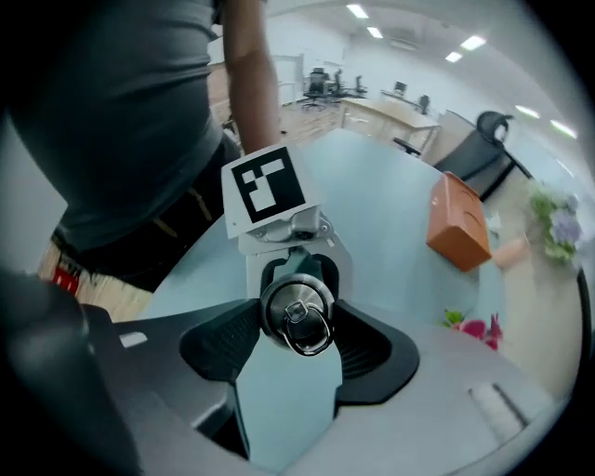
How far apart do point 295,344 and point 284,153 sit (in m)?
0.140

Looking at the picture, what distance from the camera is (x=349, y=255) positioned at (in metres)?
0.143

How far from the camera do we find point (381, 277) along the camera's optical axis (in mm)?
221

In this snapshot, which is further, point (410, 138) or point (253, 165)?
point (410, 138)

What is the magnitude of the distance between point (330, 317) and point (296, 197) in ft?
0.307

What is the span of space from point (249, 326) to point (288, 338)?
26 millimetres

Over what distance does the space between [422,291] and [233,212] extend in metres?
0.327

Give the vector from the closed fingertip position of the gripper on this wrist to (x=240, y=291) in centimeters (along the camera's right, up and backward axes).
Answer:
(-9.0, -4.4, -10.5)

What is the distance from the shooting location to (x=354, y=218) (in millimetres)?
286

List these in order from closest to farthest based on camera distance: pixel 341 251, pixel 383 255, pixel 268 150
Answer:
pixel 268 150, pixel 341 251, pixel 383 255

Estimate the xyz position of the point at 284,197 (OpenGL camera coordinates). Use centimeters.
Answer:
(-1.2, 2.9, -11.1)

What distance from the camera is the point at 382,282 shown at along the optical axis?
0.216m

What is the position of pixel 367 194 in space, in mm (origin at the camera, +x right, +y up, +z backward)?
(172, 95, -322)

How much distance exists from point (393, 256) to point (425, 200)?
240 millimetres

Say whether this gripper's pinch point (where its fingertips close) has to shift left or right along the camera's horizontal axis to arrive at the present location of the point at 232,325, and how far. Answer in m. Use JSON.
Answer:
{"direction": "left", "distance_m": 0.026}

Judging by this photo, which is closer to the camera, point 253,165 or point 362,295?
point 253,165

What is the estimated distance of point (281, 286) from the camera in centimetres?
9.3

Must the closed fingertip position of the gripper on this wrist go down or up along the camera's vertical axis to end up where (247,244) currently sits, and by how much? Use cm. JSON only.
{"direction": "up", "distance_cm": 4.0}

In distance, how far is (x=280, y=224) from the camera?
130 mm

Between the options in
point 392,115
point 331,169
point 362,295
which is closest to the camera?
point 362,295

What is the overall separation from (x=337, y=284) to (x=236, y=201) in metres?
0.131

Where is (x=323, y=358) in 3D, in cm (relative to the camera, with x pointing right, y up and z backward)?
(3.5, -18.2, -16.1)

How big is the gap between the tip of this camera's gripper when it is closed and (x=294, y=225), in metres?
0.061

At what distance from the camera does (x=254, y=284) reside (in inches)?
5.71

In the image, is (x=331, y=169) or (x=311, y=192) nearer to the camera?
(x=311, y=192)

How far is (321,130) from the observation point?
2.270 m

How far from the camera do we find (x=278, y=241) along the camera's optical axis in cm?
13.5
